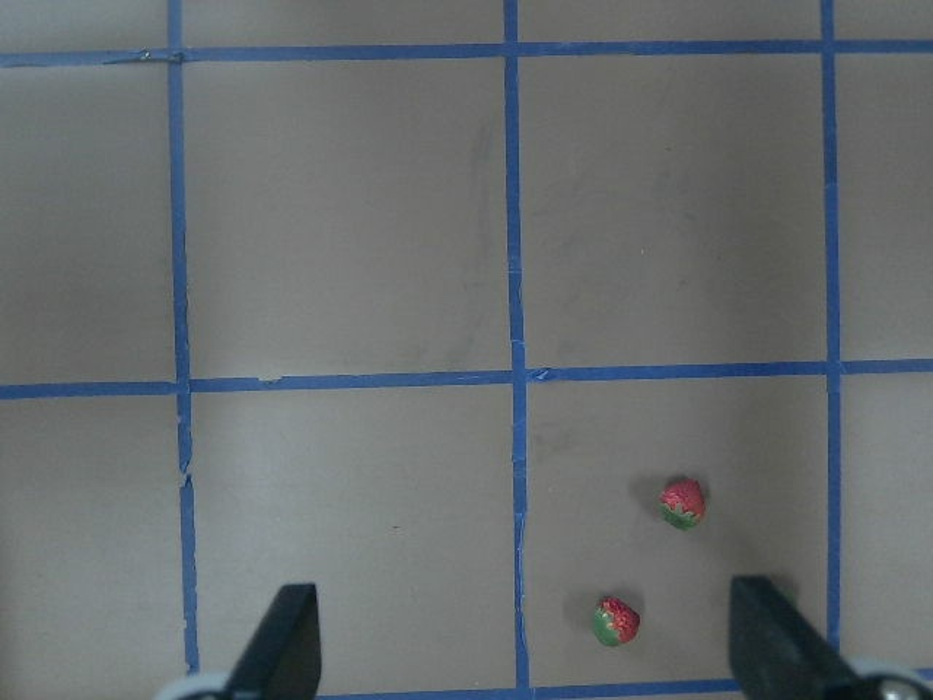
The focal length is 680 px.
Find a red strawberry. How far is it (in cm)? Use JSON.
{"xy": [681, 499], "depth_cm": 48.2}
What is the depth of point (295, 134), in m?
0.49
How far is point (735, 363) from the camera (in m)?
0.50
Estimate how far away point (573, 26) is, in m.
0.49
